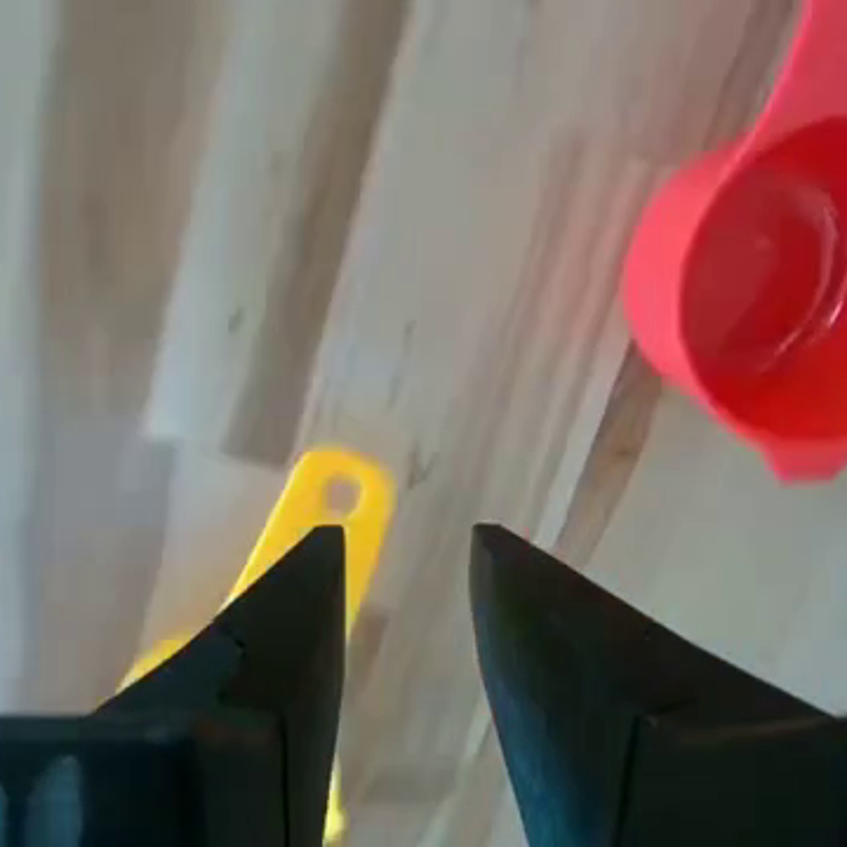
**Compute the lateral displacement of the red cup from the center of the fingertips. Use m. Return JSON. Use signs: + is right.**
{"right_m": 0.127}

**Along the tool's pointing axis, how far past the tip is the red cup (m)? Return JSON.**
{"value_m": 0.124}

